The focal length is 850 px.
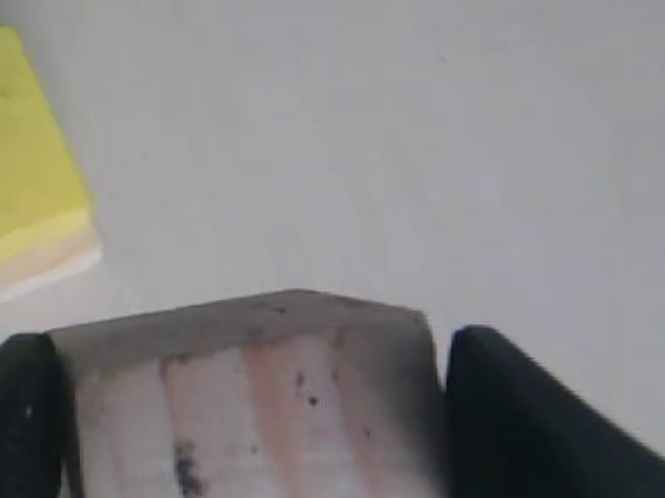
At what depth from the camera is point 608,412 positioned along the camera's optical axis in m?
0.449

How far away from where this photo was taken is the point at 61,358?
112 millimetres

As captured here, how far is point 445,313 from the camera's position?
43.0cm

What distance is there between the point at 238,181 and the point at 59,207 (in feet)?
0.542

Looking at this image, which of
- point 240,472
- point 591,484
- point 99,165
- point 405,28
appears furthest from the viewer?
point 405,28

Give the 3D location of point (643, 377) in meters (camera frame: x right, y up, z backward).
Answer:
(0.152, -0.062, -0.456)

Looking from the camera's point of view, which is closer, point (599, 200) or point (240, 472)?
point (240, 472)

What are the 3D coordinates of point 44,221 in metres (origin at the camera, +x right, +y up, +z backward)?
(-0.085, 0.008, -0.246)

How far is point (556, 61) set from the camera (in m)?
0.464

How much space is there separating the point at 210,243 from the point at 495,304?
144 millimetres

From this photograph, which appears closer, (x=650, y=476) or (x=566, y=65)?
(x=650, y=476)

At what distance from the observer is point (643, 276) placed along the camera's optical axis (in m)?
0.463

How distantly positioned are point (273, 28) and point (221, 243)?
0.368ft

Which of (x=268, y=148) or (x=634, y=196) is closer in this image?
(x=268, y=148)

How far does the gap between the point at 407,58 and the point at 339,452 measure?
0.355 m

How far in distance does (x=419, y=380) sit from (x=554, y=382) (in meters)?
0.018

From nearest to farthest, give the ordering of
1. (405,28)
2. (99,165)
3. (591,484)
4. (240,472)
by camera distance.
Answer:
1. (591,484)
2. (240,472)
3. (99,165)
4. (405,28)

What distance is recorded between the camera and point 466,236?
43.7cm

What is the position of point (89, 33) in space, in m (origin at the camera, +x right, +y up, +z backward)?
(-0.116, 0.103, -0.394)

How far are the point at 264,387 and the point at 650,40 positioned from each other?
1.434 ft

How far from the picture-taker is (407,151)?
43.4 centimetres

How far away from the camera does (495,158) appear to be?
0.447 meters

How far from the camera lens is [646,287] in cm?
46.3
